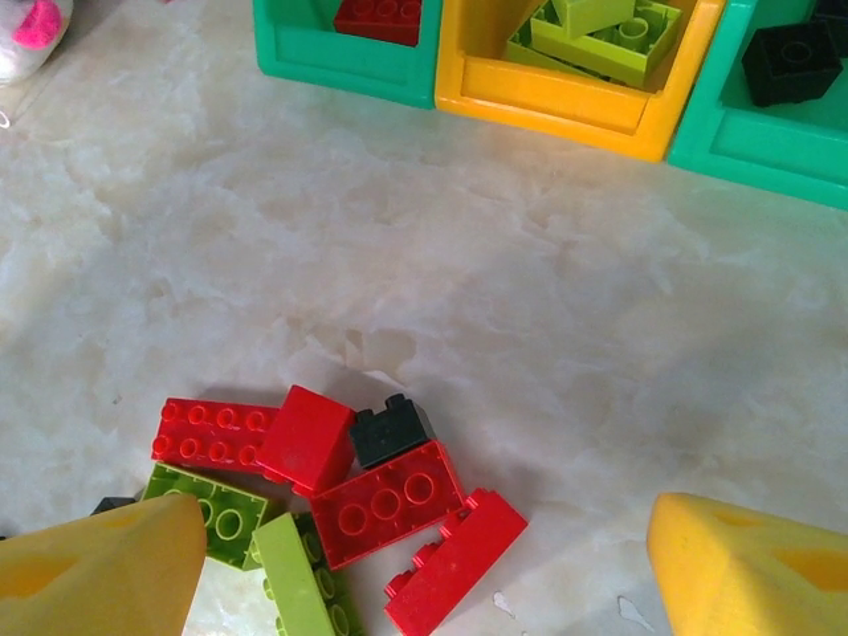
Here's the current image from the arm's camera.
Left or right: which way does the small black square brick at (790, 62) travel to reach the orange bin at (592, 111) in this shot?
left
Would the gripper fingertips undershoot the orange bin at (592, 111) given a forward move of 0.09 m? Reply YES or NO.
YES
